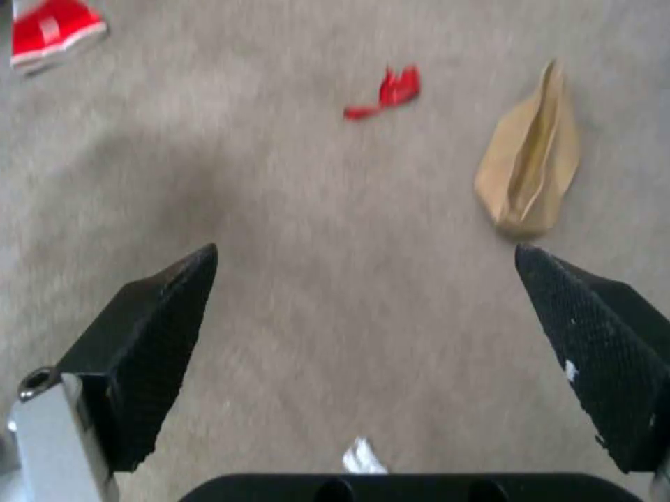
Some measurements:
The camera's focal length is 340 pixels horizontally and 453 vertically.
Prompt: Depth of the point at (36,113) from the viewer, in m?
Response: 0.533 metres

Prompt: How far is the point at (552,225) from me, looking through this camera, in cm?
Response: 35.0 centimetres

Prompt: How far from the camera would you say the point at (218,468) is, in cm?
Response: 30.1 centimetres

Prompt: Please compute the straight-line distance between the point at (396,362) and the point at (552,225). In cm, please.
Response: 19.7 centimetres

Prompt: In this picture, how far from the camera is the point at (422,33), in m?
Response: 0.503 metres

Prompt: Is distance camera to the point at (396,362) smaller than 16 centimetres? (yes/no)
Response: no

